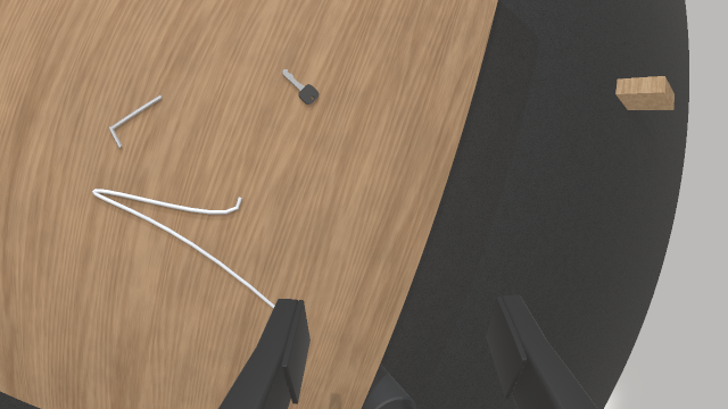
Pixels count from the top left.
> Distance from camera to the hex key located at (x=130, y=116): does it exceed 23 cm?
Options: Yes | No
Yes
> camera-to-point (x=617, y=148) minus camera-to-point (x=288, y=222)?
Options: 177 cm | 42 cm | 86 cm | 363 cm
177 cm
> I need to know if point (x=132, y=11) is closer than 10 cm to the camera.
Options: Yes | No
No
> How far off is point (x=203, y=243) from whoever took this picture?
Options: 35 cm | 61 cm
35 cm
